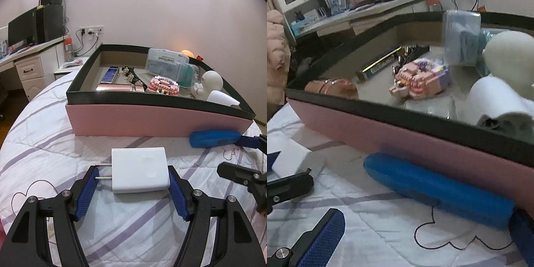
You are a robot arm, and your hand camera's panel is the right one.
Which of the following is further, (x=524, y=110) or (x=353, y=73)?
(x=353, y=73)

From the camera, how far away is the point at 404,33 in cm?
32.4

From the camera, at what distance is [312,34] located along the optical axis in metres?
1.689

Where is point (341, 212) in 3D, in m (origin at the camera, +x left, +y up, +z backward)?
(0.036, -0.045, -0.105)

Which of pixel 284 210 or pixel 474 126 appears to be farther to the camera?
pixel 284 210

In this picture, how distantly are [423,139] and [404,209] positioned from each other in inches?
2.07

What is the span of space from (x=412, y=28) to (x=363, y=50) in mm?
97

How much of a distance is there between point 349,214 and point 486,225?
9.3 centimetres

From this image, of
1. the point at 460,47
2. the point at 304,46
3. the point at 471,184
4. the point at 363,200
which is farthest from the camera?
the point at 304,46

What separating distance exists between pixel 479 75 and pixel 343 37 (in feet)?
7.955

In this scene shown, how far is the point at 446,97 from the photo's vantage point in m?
0.179

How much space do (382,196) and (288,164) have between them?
0.096m

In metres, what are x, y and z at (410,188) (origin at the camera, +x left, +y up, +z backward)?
(-0.006, -0.032, -0.115)

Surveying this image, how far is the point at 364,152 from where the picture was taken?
0.535 ft

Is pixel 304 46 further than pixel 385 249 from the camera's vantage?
Yes

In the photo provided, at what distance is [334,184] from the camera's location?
0.154 metres

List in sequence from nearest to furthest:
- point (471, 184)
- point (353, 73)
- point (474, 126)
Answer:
point (474, 126) < point (471, 184) < point (353, 73)

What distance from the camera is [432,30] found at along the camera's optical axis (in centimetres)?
29.1

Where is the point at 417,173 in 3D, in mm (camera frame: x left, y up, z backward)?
(-10, -23, -115)

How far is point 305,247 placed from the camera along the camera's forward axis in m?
0.069

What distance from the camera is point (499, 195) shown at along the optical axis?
90mm

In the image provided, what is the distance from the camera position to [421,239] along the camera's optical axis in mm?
104

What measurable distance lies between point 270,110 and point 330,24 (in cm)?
100.9
